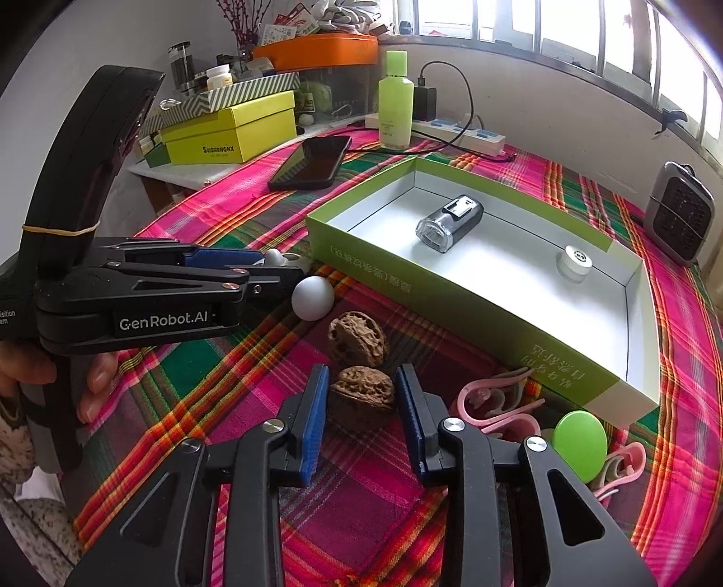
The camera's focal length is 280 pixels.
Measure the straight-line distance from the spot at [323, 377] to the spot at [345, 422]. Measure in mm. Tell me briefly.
Straight-line distance, the spot at [323, 377] to the spot at [345, 422]: 24mm.

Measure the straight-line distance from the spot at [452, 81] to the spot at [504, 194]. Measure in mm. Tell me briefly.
Straight-line distance, the spot at [452, 81] to the spot at [504, 194]: 467mm.

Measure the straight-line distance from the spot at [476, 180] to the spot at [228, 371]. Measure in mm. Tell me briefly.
Straight-line distance, the spot at [476, 180] to the spot at [228, 371]: 245mm.

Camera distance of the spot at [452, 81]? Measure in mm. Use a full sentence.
The camera's distance to the spot at [452, 81] comes out to 443mm.

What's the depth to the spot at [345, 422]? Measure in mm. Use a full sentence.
The spot at [345, 422] appears at a camera distance of 114mm.

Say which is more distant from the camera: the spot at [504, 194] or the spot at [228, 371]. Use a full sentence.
Of the spot at [504, 194] and the spot at [228, 371], the one with the larger depth is the spot at [504, 194].

